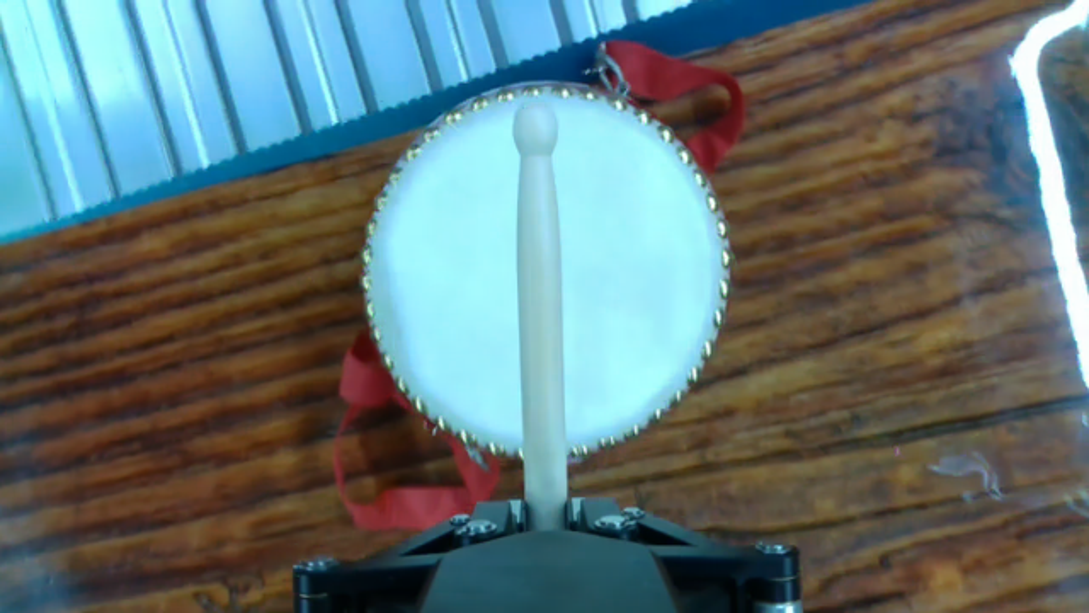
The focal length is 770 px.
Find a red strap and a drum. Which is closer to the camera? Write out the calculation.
Red strap: at (664, 77), depth ~ 42.0 cm
Drum: at (644, 240), depth ~ 33.7 cm
Depths: 33.7 < 42.0
Answer: drum
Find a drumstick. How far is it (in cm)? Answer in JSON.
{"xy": [550, 390], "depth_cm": 17.2}
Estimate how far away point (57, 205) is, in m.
0.46
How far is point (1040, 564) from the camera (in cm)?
45.7
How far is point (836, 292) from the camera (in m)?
0.45
